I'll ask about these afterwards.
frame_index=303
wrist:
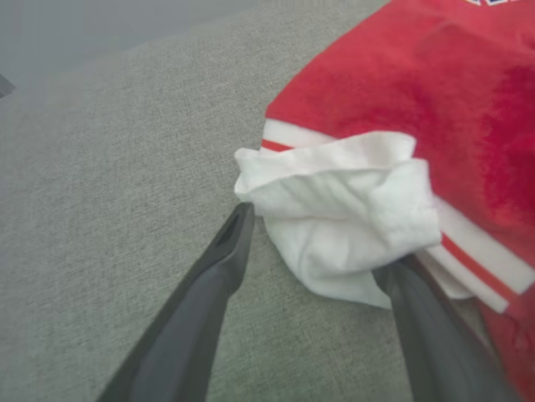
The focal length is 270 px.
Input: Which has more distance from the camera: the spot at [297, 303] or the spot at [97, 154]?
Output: spot at [97, 154]
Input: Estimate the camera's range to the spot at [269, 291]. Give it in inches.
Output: 4.7
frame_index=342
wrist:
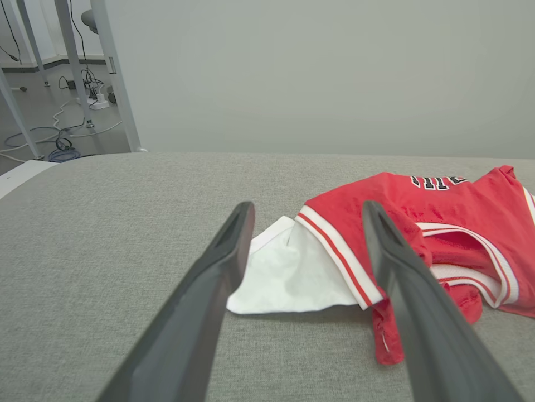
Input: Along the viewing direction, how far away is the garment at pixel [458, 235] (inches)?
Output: 9.0
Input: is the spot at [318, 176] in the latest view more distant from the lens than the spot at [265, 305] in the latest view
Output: Yep.
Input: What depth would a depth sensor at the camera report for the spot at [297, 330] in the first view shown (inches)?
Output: 4.4
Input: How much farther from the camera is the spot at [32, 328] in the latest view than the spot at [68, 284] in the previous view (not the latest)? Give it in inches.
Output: 2.8
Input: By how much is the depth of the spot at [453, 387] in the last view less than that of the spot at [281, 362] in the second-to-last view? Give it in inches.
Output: 2.4
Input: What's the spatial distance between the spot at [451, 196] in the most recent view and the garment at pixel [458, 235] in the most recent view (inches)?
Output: 2.1
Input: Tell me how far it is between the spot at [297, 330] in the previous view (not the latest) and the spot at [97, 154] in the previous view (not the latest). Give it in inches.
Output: 6.3
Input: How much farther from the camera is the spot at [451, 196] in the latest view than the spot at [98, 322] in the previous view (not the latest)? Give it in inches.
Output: 5.3
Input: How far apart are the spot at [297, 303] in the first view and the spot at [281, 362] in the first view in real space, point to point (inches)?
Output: 0.9
